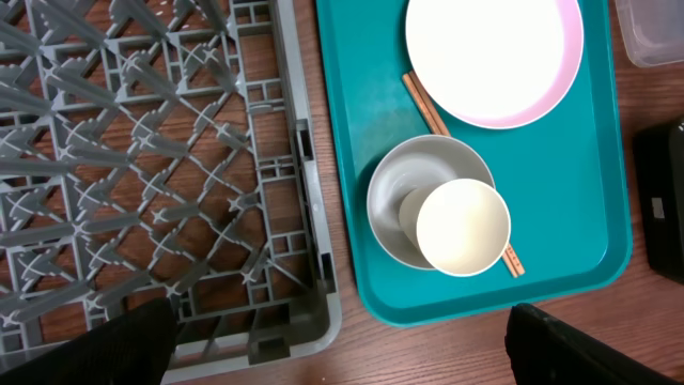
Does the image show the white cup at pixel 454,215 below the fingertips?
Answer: No
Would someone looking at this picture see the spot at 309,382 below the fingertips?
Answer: Yes
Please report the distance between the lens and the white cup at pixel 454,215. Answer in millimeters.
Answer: Around 269 millimeters
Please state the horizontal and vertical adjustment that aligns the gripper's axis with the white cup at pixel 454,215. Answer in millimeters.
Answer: Right 87 millimeters, then down 61 millimeters
